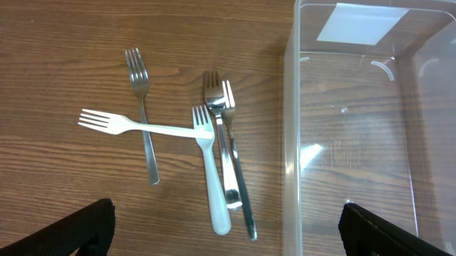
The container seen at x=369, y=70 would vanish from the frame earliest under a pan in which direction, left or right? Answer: left
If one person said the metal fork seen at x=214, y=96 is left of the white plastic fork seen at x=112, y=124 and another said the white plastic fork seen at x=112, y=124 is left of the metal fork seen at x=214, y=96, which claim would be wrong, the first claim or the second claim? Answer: the first claim
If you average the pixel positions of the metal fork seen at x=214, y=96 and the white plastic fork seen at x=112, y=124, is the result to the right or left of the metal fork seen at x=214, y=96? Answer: left
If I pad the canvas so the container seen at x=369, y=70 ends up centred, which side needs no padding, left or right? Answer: left
